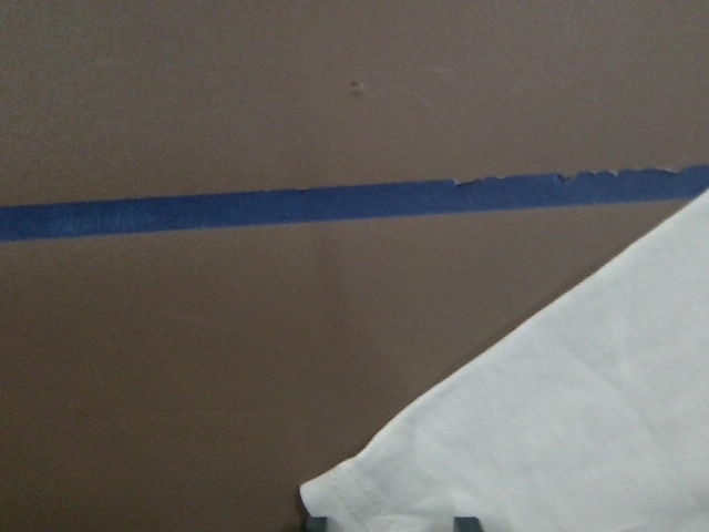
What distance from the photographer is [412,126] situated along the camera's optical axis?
15.0cm

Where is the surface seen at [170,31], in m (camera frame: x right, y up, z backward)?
(-0.052, 0.067, -0.145)

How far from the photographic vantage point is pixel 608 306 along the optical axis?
0.509 feet

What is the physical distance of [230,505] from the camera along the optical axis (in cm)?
15.4

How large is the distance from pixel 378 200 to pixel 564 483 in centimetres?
10.3

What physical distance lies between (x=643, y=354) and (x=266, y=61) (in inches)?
5.57

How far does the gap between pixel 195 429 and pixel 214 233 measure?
0.191ft

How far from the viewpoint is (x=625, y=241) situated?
155 millimetres

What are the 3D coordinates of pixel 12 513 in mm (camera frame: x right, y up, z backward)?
(-101, -72, -151)

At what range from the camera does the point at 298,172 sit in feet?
0.489

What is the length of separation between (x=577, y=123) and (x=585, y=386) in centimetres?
7.9

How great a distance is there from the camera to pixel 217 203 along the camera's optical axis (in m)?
0.149

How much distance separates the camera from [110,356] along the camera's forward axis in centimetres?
15.0

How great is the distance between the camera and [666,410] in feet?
0.515

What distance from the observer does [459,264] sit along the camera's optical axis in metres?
0.153

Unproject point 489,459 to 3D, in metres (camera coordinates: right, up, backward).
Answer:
(0.040, -0.058, -0.156)

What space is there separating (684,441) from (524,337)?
60mm

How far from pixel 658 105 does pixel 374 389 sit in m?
0.119
